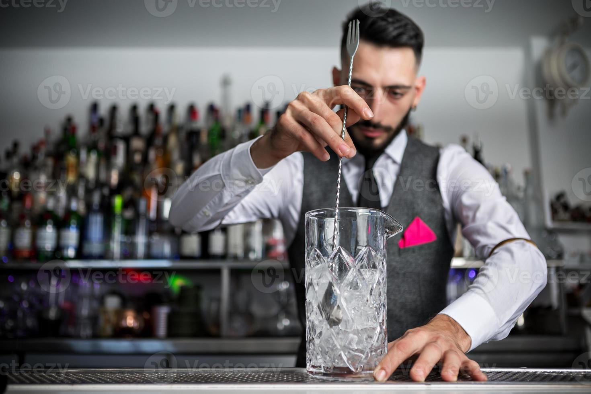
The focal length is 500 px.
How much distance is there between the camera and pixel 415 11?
2.35 metres

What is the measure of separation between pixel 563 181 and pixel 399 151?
167 centimetres

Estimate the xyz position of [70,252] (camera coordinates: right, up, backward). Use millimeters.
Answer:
(-986, -244, -2197)

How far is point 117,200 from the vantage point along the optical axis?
2334 millimetres

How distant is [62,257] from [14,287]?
409 mm

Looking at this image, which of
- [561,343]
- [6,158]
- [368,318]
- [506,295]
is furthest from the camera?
[6,158]

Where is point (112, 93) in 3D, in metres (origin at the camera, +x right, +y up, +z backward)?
(-0.96, 0.54, -2.62)

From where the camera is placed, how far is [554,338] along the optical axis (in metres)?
2.05

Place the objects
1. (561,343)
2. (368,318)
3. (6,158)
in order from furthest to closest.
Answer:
(6,158)
(561,343)
(368,318)

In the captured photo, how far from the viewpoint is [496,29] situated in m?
2.50

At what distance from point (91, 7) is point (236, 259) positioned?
1.33 m

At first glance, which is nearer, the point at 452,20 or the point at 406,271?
the point at 406,271

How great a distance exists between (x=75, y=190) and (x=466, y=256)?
5.92 feet

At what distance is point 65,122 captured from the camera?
2.56 meters

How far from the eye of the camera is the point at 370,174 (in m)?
1.19

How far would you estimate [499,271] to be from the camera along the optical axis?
2.68 ft

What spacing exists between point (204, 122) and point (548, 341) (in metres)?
1.87

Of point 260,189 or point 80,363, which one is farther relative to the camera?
point 80,363

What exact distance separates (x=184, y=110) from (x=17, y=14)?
86 centimetres

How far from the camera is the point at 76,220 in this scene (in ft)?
7.57

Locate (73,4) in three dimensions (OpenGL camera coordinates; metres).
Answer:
(-1.00, 0.87, -2.26)

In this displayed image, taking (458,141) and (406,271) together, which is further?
(458,141)

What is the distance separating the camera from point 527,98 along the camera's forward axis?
8.68ft
